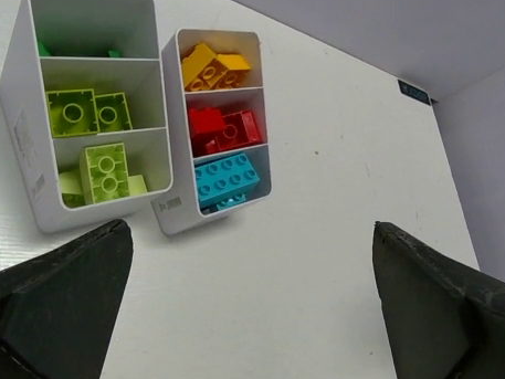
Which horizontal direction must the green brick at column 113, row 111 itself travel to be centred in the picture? Right.
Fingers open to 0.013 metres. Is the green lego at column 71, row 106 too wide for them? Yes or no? Yes.
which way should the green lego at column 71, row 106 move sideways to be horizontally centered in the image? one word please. Right.
